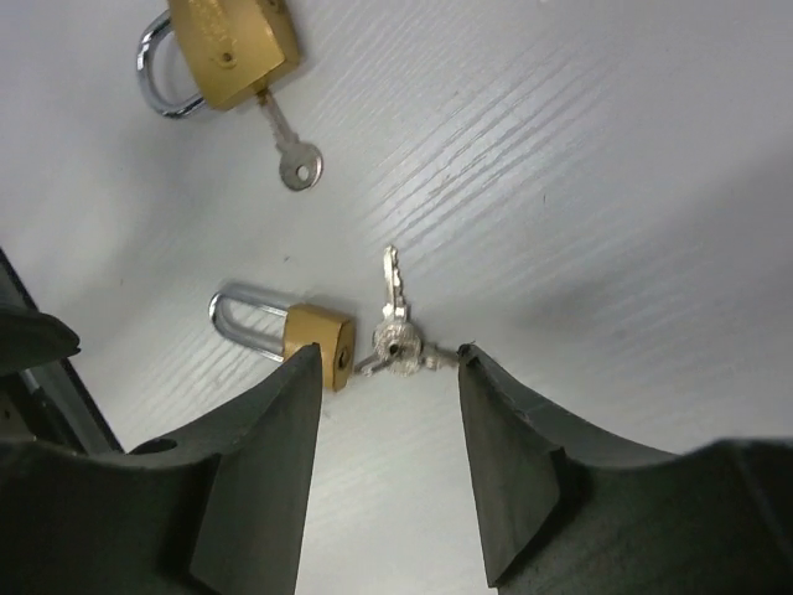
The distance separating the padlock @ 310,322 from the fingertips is 50 mm.
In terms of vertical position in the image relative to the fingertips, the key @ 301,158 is further up.
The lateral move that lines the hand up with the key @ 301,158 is 34 mm to the left.
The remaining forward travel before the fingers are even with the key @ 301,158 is 78 mm.
